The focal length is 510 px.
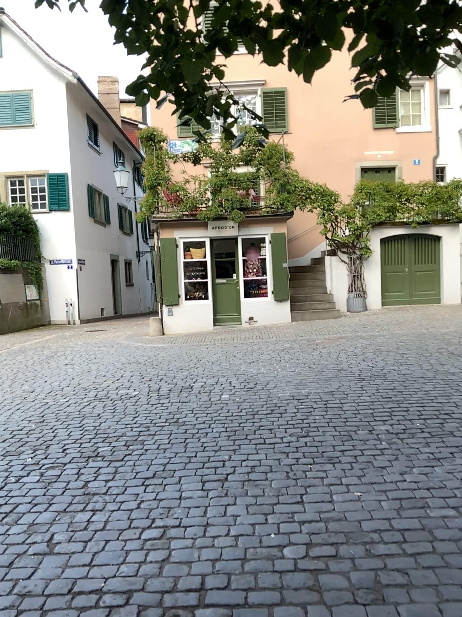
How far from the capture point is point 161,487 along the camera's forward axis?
3.66 meters

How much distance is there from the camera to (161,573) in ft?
8.57

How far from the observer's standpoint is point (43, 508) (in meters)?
3.42

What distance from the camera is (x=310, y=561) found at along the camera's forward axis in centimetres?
265

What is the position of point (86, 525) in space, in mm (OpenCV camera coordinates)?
(-896, 1346, 3150)

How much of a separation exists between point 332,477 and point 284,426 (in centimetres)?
119

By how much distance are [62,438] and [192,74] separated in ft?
12.4

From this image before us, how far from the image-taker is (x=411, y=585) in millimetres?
2408

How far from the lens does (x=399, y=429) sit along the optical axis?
4.49 metres

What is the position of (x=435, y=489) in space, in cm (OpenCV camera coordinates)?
(134, 120, 335)

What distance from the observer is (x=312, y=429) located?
469cm

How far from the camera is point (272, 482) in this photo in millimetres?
3633

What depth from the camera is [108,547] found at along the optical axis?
9.48ft

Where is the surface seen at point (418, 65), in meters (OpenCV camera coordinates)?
(0.87, -1.12, 2.38)

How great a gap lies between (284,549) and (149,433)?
2.38 m
